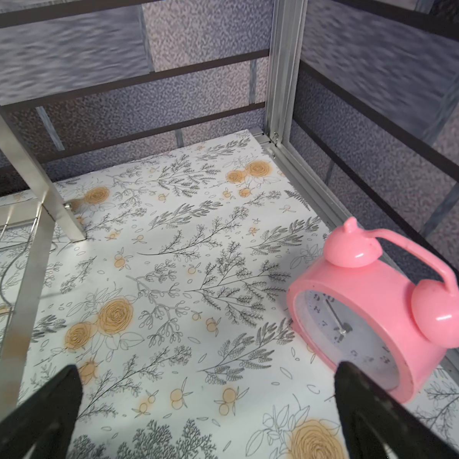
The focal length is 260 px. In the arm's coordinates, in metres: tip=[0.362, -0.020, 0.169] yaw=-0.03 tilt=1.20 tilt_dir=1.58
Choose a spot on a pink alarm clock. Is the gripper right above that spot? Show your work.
Pink alarm clock: at (383, 318)
Going straight down, the gripper lands at: (224, 434)
Offset right in the image ≈ 0.104 m
Offset up in the image ≈ 0.044 m
Image right, in the arm's axes = (cos(yaw), sin(yaw)) = (cos(-0.03), sin(-0.03)) = (1.000, -0.030)
Image up, in the arm's axes = (-sin(yaw), cos(yaw)) = (0.030, 1.000)
Move = offset right × image right + offset up × image up = 0.104 × (1.000, -0.030) + 0.044 × (0.030, 1.000) = (0.105, 0.041) m
New position = tip + move = (0.362, -0.020) + (0.105, 0.041) = (0.467, 0.021) m
Length of the move = √(0.105² + 0.041²) = 0.113 m
Lined up (within 0.02 m)? 0.113 ≥ 0.02, so no
